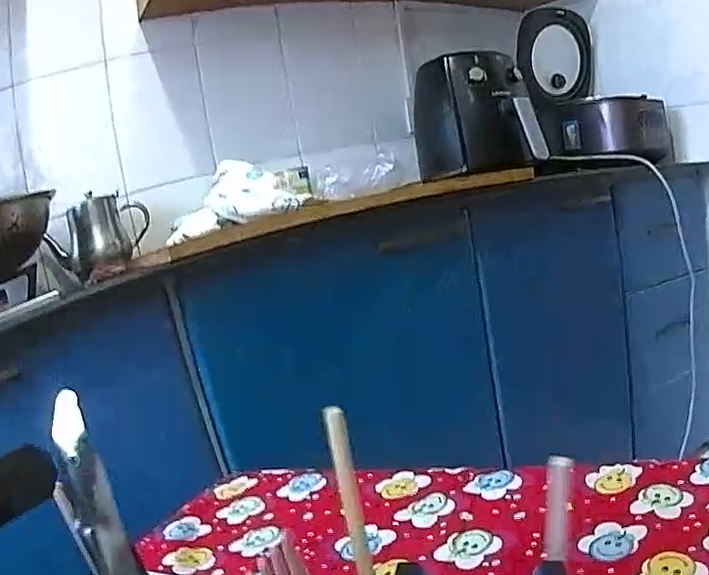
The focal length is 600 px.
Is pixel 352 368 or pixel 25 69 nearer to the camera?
pixel 352 368

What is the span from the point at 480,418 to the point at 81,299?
64.4 centimetres

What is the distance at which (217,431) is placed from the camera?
73.9 cm

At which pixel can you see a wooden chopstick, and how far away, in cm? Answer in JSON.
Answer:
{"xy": [353, 517], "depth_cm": 15.4}

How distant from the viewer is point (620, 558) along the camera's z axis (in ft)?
0.91

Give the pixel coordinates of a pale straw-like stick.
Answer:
[555, 508]

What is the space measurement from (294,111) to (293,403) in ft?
2.55

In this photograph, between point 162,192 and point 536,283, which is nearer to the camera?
point 536,283

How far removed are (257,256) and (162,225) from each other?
0.52 m

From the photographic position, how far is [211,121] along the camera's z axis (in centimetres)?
124.1

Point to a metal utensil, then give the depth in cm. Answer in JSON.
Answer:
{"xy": [108, 542], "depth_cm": 19.4}

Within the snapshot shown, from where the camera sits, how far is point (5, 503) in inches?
5.81

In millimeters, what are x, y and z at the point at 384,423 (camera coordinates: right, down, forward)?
(43, 199, 864)

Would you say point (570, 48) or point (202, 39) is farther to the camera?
point (570, 48)

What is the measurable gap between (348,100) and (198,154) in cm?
38.1

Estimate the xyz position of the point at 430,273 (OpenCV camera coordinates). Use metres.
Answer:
(0.112, -0.022, 0.898)

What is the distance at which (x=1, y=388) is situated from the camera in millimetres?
607

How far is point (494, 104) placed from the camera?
118.1 centimetres

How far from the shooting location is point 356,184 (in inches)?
44.55

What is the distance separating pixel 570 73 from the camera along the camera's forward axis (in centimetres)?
147.1
